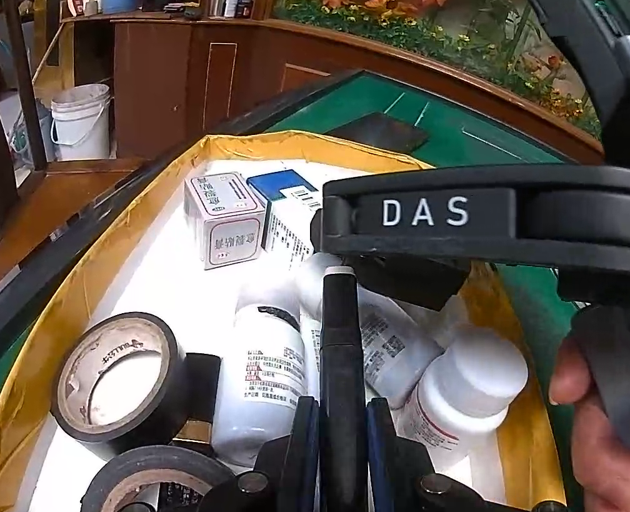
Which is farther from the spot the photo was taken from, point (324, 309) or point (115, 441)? Point (324, 309)
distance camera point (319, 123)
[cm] 40.7 centimetres
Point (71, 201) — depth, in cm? 64.2 centimetres
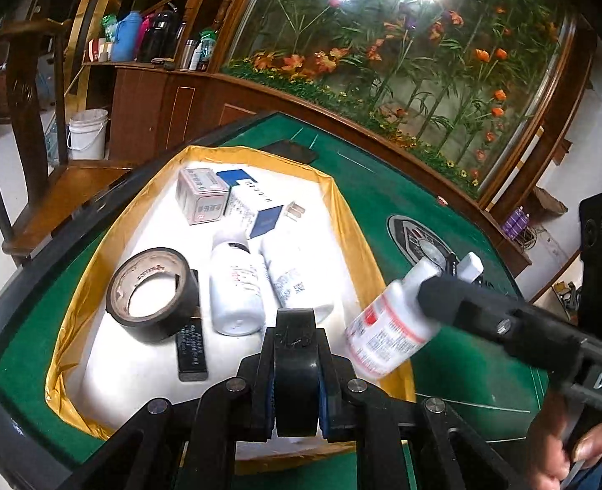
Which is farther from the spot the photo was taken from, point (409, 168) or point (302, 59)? Point (409, 168)
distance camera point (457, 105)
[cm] 111.4 centimetres
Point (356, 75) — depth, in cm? 112.3 centimetres
